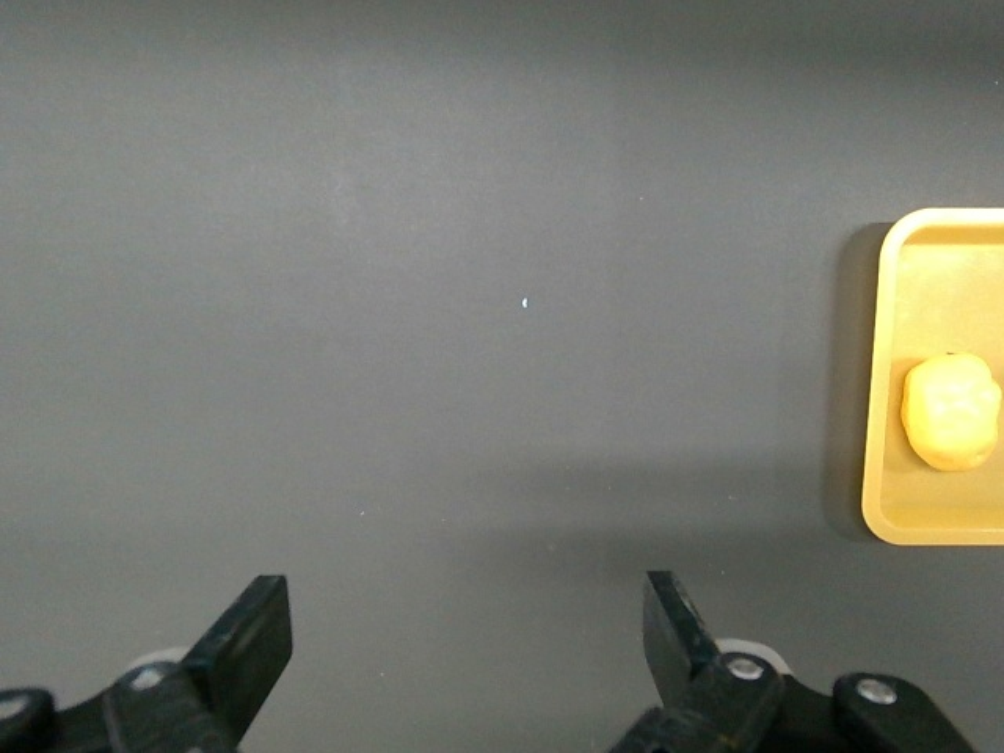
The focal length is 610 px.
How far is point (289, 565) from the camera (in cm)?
50.9
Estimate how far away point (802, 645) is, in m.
0.52
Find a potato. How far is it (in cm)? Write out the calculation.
Position in the image: (953, 411)
Edges: (951, 353), (951, 471)
Span in pixels = 471 - 353 = 118 px
True span ≈ 9.0 cm
Distance = focal length × true span / span in pixels = 610 × 9.0 / 118 = 46.5 cm
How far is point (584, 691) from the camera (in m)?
0.52
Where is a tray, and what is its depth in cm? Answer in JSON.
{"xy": [882, 394], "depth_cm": 46.5}
